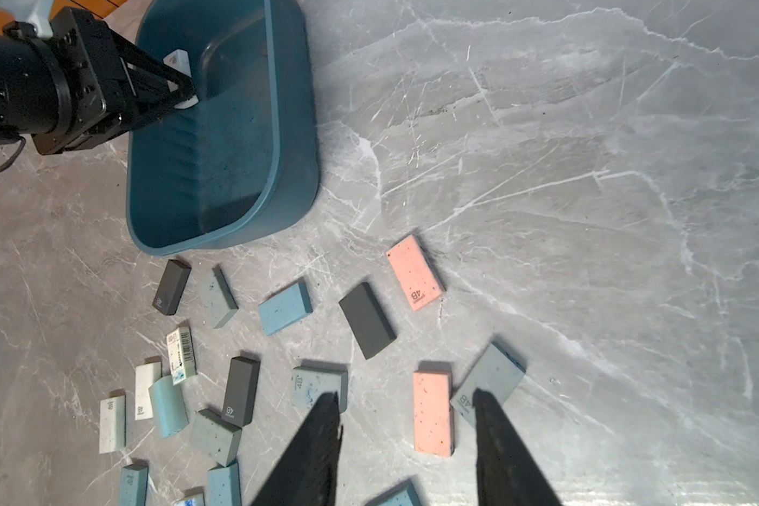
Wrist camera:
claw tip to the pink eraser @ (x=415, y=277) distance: 16 cm.
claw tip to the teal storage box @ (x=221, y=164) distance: 33 cm.
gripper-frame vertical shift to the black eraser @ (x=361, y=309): Down 9 cm.
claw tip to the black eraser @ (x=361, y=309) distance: 17 cm.
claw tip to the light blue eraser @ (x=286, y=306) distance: 22 cm.
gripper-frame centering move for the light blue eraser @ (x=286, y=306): Left 10 cm and down 11 cm.
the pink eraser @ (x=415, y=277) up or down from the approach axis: Down.
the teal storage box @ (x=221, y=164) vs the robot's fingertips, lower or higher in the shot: Higher.
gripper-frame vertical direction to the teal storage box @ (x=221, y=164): Down.
